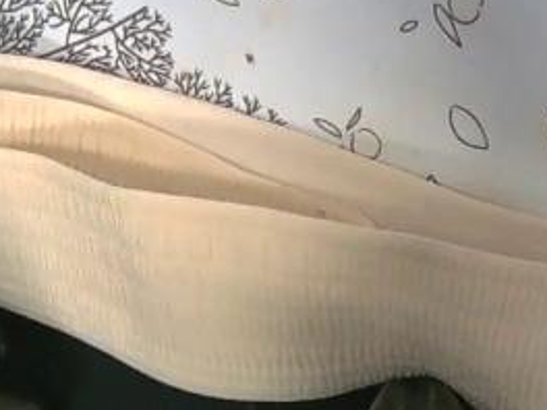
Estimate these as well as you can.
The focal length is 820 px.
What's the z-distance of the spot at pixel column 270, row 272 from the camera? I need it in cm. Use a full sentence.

The distance from the camera to the spot at pixel column 270, row 272 is 13.4 centimeters.

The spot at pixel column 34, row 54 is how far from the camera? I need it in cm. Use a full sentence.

The spot at pixel column 34, row 54 appears at a camera distance of 16.3 centimeters.

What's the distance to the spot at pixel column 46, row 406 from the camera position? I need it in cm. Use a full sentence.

Judging by eye, the spot at pixel column 46, row 406 is 17.5 centimeters from the camera.

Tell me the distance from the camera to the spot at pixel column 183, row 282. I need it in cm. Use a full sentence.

The camera's distance to the spot at pixel column 183, row 282 comes out to 13.9 centimeters.

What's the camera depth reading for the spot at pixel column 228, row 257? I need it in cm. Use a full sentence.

The spot at pixel column 228, row 257 has a depth from the camera of 13.6 centimeters.

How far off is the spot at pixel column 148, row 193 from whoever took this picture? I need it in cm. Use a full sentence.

Judging by eye, the spot at pixel column 148, row 193 is 14.0 centimeters from the camera.

